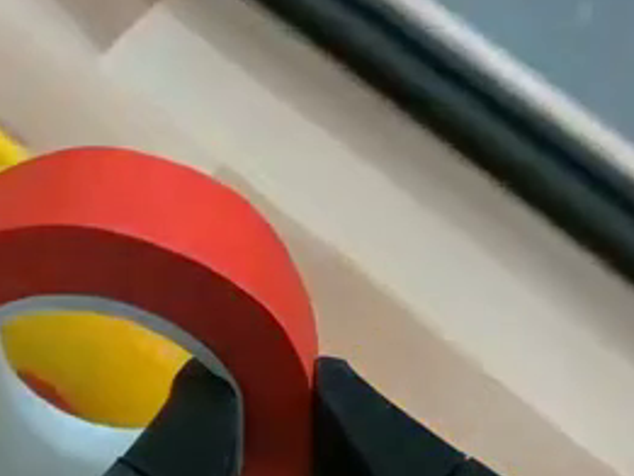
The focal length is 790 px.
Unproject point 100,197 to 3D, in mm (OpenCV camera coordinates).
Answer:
(-27, -5, 98)

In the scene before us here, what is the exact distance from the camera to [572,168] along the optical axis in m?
0.264

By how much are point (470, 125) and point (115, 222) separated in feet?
0.616

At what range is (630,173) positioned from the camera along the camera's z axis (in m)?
0.266

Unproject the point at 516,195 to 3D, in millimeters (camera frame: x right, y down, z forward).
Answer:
(64, -14, 273)

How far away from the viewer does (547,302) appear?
0.868 feet

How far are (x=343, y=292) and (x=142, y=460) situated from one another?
0.587 feet

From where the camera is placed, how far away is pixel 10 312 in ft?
0.312

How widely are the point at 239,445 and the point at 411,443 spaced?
0.062 feet

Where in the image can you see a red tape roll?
(91, 331)

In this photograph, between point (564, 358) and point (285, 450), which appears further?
point (564, 358)

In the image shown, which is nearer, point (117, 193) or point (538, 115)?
point (117, 193)

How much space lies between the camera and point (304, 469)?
0.335 ft

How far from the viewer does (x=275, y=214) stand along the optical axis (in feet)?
0.836

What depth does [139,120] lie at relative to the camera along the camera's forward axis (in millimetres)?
256

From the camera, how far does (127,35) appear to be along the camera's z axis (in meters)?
0.266

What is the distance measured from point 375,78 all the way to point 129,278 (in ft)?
0.635

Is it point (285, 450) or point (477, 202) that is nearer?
point (285, 450)
